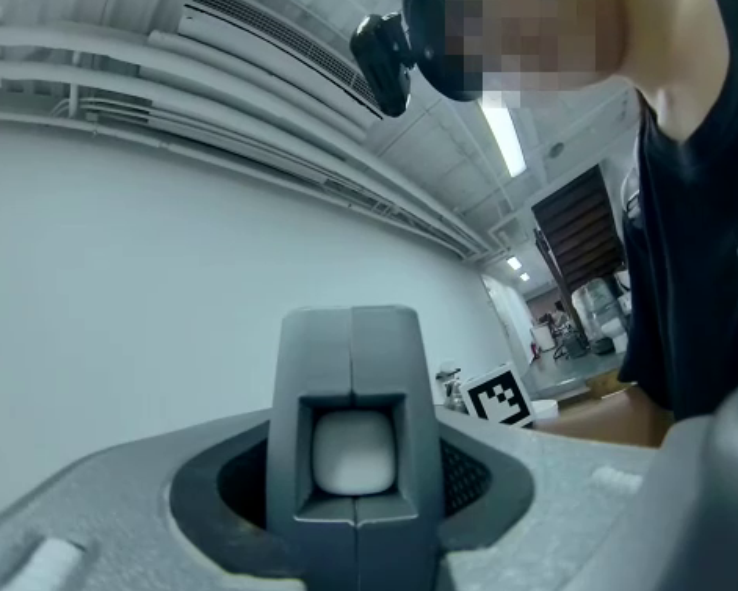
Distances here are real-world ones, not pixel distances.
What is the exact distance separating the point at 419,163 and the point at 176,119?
6.383ft

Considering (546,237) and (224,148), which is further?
(546,237)

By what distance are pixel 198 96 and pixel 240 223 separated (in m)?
0.70

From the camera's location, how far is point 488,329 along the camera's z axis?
3087 mm

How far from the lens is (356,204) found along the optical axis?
72.67 inches

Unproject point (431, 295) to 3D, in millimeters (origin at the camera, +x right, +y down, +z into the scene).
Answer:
(613, 1, 2290)

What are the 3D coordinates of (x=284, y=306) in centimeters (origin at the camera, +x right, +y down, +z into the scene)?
(-41.3, 5.5, 111.3)

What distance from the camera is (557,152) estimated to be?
67.31 inches

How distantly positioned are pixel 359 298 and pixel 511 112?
1.91m

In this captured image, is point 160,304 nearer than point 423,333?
Yes

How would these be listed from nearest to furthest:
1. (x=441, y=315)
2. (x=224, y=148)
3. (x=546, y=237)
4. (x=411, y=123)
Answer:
(x=224, y=148) < (x=411, y=123) < (x=441, y=315) < (x=546, y=237)

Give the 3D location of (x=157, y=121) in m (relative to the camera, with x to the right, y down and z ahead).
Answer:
(-1.100, -0.920, 0.787)

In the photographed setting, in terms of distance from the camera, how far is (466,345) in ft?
7.74

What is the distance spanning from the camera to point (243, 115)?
951 mm

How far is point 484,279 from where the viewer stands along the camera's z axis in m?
4.07

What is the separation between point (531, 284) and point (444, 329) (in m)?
4.10

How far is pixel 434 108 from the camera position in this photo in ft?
5.00

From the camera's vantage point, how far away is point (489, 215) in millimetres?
3109

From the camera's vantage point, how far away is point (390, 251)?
2.09 meters

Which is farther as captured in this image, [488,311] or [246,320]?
[488,311]

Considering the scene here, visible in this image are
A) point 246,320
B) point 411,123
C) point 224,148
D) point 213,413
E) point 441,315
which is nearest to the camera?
point 213,413

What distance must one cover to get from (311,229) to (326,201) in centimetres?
40.6

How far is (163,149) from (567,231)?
4.77 metres
